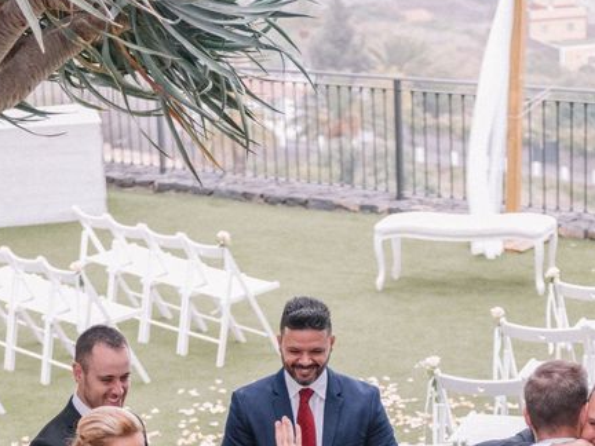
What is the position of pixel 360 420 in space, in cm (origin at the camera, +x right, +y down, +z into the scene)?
(20, 64, 458)

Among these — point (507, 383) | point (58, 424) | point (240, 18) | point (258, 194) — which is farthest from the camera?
point (258, 194)

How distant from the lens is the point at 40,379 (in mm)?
9237

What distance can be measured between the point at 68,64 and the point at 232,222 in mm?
7255

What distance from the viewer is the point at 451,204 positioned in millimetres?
13292

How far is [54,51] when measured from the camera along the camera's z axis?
503 cm

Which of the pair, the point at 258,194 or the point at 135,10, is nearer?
the point at 135,10

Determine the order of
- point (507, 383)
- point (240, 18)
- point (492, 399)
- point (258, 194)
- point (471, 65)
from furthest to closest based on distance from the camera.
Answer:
point (471, 65) → point (258, 194) → point (492, 399) → point (507, 383) → point (240, 18)

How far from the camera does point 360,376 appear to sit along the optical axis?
9114 millimetres

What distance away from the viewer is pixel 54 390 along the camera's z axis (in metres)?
9.03

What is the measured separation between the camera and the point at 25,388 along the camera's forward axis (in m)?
9.10

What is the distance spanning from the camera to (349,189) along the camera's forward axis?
45.7 feet

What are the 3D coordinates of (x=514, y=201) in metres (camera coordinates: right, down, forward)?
(1.80, -0.18, 11.75)

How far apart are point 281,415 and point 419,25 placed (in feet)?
90.3

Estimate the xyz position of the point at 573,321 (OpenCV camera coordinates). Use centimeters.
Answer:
(197, 70, 1011)

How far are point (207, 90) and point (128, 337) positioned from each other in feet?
15.8

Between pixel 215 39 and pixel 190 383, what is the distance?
4.02 m

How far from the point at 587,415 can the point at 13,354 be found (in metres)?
6.42

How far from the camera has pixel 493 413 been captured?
26.7 ft

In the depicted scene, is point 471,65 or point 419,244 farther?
point 471,65

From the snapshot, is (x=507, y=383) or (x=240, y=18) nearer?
(x=240, y=18)

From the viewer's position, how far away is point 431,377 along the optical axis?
6836 millimetres

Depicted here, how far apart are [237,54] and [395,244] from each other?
5647 millimetres
